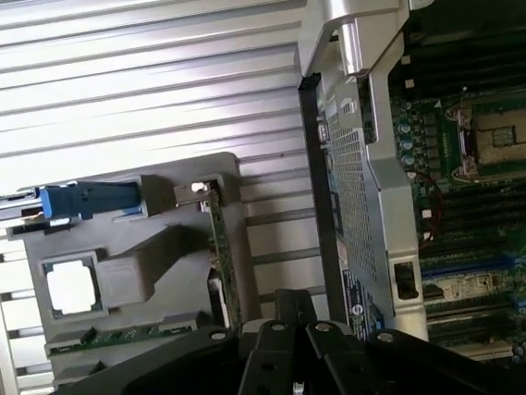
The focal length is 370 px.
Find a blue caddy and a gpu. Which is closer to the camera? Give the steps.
Blue caddy: at (91, 200), depth ≈ 23.2 cm
Gpu: at (220, 253), depth ≈ 27.8 cm
Comparison: 23.2 < 27.8
Closer: blue caddy
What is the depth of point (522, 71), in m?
0.33
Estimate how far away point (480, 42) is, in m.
0.33
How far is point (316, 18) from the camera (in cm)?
20.4
